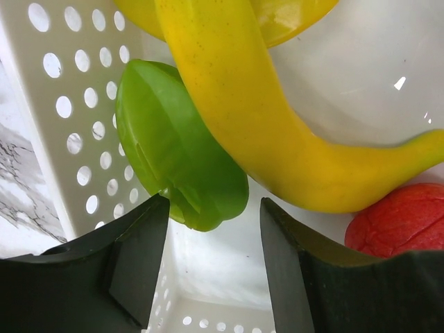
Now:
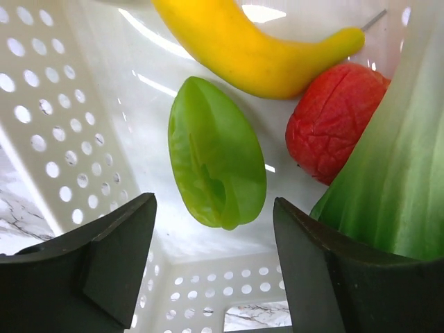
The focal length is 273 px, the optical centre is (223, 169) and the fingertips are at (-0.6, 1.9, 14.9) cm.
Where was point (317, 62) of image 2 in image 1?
[400, 175]
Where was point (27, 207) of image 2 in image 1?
[51, 209]
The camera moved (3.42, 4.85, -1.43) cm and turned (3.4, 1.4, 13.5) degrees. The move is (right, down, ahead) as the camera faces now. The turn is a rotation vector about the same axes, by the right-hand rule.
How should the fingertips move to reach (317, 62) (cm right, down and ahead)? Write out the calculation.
Same point in image 1: (400, 175)
Lens distortion: small
Corrected for the turn = (400, 175) rotated by (-3.4, -1.4, -13.5) degrees = (389, 151)
Disparity in y = 151 - 62 = 89 px
Pixels from centre = 151 - 169 = -18 px
Depth = (focal length * move down - pixels from centre * move ahead) / disparity = (273 * 4.85 - (-18) * (-1.43)) / 89 = (1324.05 - 25.74) / 89 = 1298.31 / 89 = 14.6 cm
Right of the camera = (x - centre x) * depth / focal length = (317 - 223) * 14.6 / 273 = 5.0 cm
Down from the camera = (y - centre y) * depth / focal length = (62 - 169) * 14.6 / 273 = -5.7 cm
From the fingertips = (right, down, depth) - fingertips = (5.0, -5.7, 14.6) - (-0.6, 1.9, 14.9) = (5.6, -7.6, -0.3) cm
Between the fingers? no
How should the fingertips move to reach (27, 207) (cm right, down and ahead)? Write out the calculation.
Same point in image 1: (51, 209)
Lens distortion: small
Corrected for the turn = (51, 209) rotated by (-3.4, -1.4, -13.5) degrees = (55, 268)
Disparity in y = 268 - 207 = 61 px
Pixels from centre = 268 - 169 = 99 px
Depth = (focal length * move down - pixels from centre * move ahead) / disparity = (273 * 4.85 - 99 * (-1.43)) / 61 = (1324.05 - (-141.57)) / 61 = 1465.62 / 61 = 24.0 cm
Right of the camera: about -17.6 cm
Down from the camera: about 3.4 cm
From the fingertips = (right, down, depth) - fingertips = (-17.6, 3.4, 24.0) - (-0.6, 1.9, 14.9) = (-17.0, 1.5, 9.1) cm
Between the fingers? no
